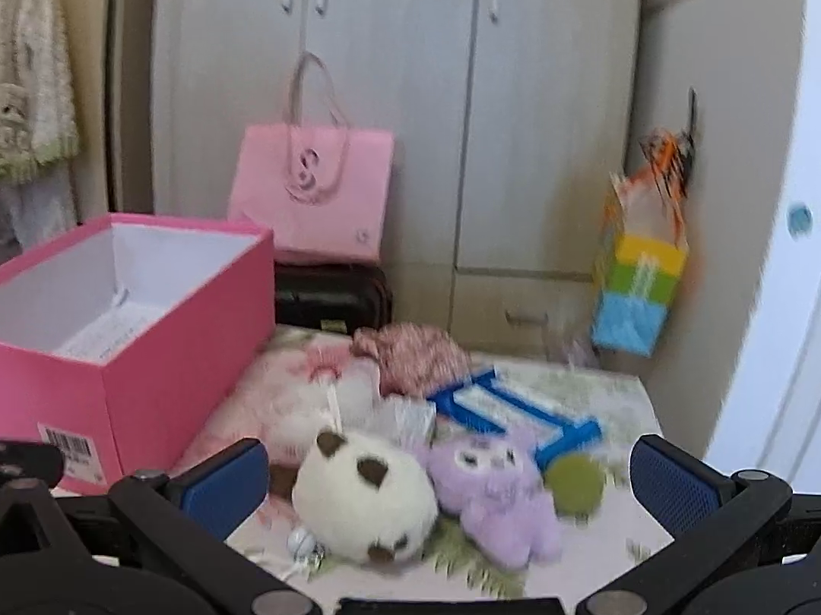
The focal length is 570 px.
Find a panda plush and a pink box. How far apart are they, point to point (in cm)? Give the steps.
Panda plush: at (364, 498), depth ≈ 28.2 cm
Pink box: at (52, 329), depth ≈ 45.1 cm
Gap in the image plane ≈ 34.7 cm
Depth gap = 45.1 - 28.2 = 16.9 cm
Distance = √(gap in the image plane² + depth gap²) = √(34.7² + 16.9²) = 38.6 cm
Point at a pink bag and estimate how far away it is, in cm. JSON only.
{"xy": [309, 182], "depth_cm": 105.5}
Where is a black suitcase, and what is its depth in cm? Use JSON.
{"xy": [343, 299], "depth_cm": 104.0}
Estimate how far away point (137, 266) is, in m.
0.548
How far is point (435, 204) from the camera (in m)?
1.197
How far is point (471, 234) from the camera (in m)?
1.227
